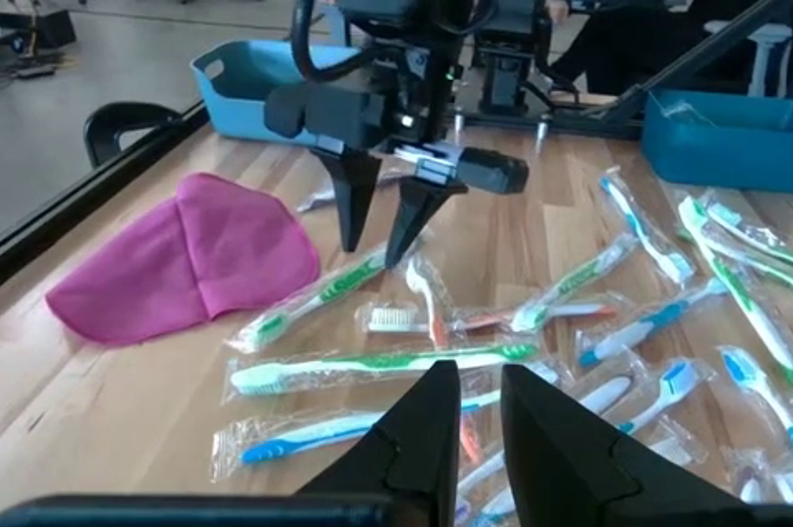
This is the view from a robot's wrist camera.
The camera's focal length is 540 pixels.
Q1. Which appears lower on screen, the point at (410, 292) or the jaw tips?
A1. The jaw tips are lower in the image.

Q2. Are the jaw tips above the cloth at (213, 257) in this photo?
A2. No.

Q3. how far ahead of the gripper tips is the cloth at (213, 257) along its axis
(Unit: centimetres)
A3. The gripper's remaining advance to be level with the cloth at (213, 257) is 31.3 cm.

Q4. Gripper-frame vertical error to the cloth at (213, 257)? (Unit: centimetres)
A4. The up/down move of the end effector in its own frame that lines it up with the cloth at (213, 257) is 5.6 cm down.

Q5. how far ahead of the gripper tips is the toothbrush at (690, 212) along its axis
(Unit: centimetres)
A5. The gripper's remaining advance to be level with the toothbrush at (690, 212) is 36.5 cm.

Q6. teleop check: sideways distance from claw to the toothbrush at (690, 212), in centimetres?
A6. The side-to-side move that centers the gripper on the toothbrush at (690, 212) is 21.3 cm right.

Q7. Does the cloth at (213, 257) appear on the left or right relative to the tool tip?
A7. Aligning the TCP with the cloth at (213, 257) requires a shift to the left.

